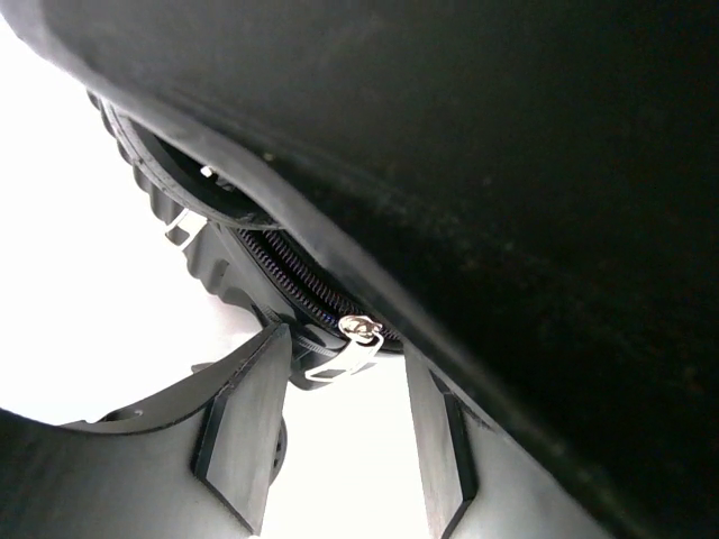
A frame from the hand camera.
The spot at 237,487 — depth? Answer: 0.088 m.
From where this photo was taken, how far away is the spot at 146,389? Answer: 0.220 m.
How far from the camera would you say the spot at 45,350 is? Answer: 0.202 m.
